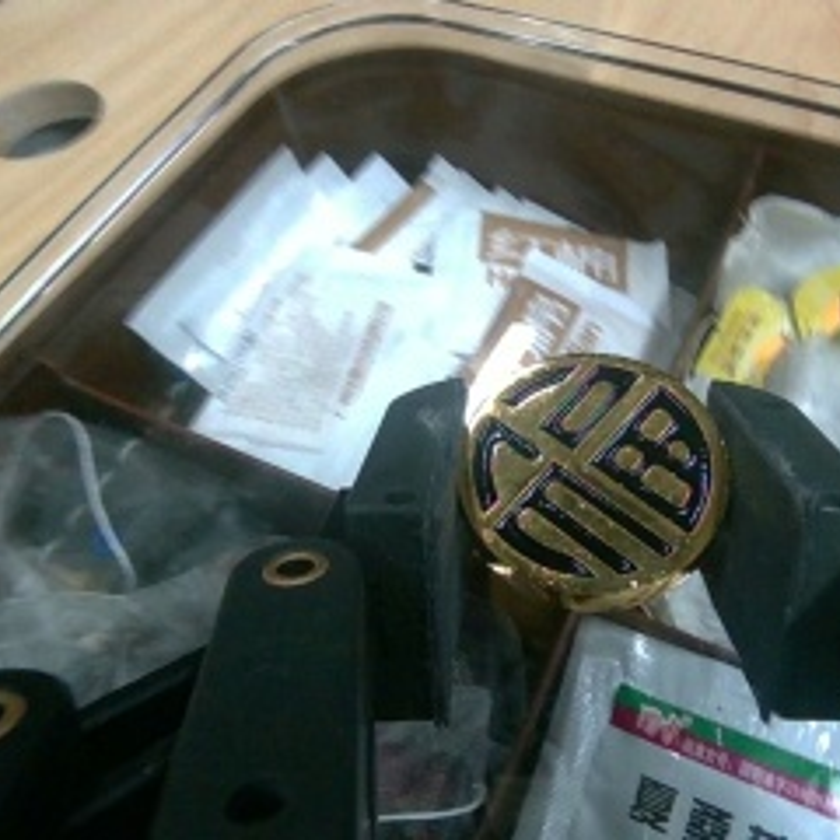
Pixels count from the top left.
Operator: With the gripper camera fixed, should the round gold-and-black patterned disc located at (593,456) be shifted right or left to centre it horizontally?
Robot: Left
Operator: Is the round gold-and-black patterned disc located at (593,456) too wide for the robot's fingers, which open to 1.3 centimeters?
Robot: Yes
